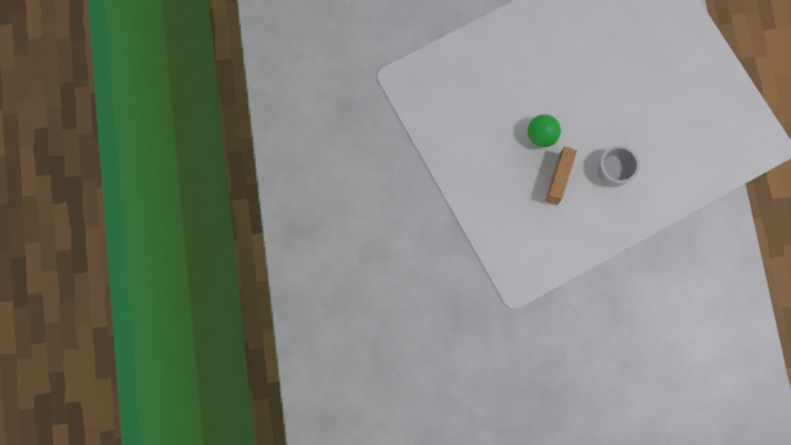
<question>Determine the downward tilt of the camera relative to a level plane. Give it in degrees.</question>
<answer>79</answer>
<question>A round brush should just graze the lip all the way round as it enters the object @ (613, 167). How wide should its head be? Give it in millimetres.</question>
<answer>42</answer>
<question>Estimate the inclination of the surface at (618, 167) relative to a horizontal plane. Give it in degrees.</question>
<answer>0</answer>
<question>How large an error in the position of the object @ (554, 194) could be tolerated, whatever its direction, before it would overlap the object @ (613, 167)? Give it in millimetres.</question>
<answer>32</answer>
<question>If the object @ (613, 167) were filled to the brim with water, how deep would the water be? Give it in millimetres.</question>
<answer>28</answer>
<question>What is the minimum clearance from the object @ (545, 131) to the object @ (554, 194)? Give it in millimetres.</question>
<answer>12</answer>
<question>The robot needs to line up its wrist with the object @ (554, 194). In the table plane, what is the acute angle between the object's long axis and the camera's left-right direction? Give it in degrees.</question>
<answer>71</answer>
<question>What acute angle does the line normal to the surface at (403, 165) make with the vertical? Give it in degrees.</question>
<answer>0</answer>
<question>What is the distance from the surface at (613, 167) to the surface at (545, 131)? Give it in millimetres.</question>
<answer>106</answer>
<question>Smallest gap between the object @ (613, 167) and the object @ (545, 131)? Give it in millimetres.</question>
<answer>58</answer>
